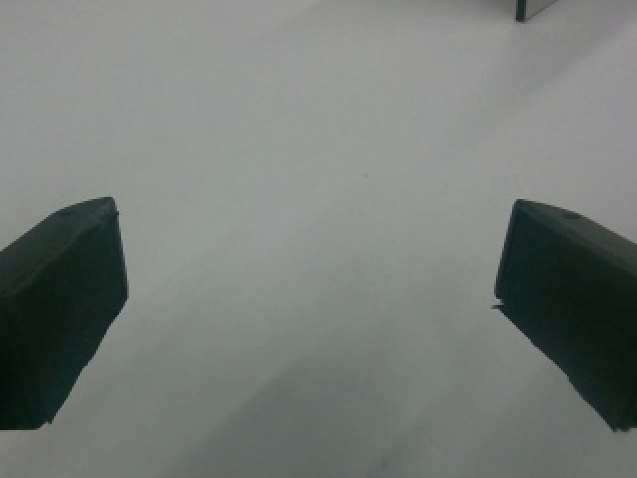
point (269,241) camera depth (inches) = 6.2
depth excess of point (500,172) over point (486,449) (inches) = 2.2
farther one between point (510,32) and point (438,106) = point (510,32)
Distance (point (500,172), point (393,236)) (inches) = 2.0
point (8,18) range from camera (inches) = 11.1
camera depth of point (393,236) (inches) = 6.1
direct distance point (510,32)–point (486,449) (inches) = 7.9
